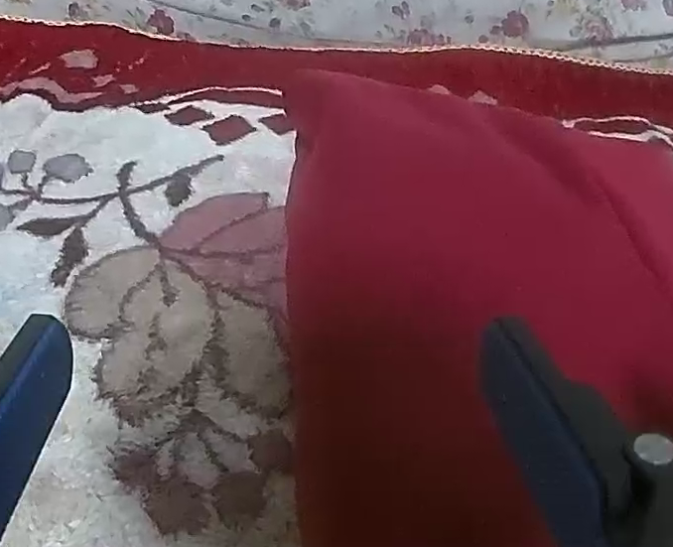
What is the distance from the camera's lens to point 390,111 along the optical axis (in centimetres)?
24.1

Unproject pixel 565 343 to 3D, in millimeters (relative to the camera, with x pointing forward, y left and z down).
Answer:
(194, -76, 26)

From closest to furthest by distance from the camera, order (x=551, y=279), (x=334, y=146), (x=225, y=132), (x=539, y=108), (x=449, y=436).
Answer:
(x=449, y=436)
(x=551, y=279)
(x=334, y=146)
(x=225, y=132)
(x=539, y=108)

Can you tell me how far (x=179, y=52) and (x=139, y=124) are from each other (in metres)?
0.116

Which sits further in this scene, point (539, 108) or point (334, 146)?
point (539, 108)

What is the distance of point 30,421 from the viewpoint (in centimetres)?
9.2

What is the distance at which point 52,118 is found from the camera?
1.138ft

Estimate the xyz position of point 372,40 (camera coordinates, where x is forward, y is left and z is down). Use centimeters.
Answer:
(47.1, -3.2, -18.9)

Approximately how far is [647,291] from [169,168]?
0.818 feet

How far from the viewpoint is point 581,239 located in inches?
8.58

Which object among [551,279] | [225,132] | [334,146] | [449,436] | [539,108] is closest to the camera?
[449,436]

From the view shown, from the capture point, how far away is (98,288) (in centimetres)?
26.3

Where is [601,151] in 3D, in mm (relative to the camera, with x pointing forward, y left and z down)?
(248, -118, -49)

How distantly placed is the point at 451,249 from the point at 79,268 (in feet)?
0.561

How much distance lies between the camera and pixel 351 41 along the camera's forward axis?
0.470 meters

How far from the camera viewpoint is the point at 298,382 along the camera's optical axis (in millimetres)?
192

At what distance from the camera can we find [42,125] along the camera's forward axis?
0.340 metres

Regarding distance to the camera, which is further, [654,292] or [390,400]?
[654,292]

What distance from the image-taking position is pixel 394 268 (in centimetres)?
20.6

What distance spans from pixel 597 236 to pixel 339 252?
99 mm

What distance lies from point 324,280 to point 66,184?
18.0 cm

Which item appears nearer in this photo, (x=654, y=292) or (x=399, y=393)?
(x=399, y=393)

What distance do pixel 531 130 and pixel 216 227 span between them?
156 millimetres
